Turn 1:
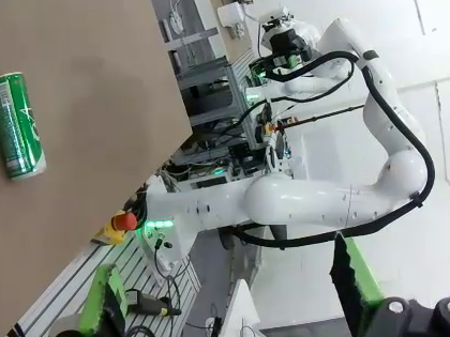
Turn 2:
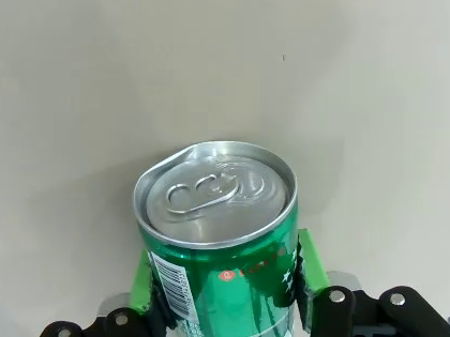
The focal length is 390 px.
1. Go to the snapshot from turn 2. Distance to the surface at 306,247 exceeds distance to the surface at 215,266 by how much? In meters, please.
Approximately 0.03 m.
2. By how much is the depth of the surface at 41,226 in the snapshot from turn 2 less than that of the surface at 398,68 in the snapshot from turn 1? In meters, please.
3.51 m.
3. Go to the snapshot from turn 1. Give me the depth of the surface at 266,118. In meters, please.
Approximately 2.73 m.
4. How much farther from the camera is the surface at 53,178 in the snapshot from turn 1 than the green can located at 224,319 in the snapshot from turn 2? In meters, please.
0.42 m.
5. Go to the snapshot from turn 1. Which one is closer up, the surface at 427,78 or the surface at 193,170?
The surface at 193,170.
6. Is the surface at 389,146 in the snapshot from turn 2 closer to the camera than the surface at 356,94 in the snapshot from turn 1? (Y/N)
Y.
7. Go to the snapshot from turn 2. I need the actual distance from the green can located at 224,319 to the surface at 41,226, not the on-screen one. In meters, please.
Approximately 0.08 m.
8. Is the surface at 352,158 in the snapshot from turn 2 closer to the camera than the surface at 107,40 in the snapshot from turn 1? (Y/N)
Y.
